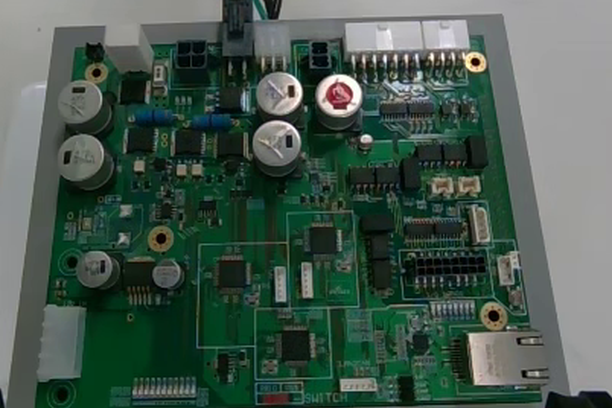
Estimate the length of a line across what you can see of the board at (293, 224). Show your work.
True size ≈ 17.2 cm
Endpoints: (55, 233), (512, 217)
Size in the image = √((512 - 55)² + (233 - 217)²) = 457 px
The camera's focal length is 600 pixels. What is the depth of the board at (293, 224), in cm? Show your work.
Depth = focal length · true size / size in the image = 600 · 17.2 / 457 = 22.6 cm
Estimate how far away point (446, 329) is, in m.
0.211
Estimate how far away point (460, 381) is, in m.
0.204
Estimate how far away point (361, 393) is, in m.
0.204
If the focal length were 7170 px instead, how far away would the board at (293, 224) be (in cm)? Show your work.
Depth = focal length · true size / size in the image = 7170 · 17.2 / 457 = 269.9 cm
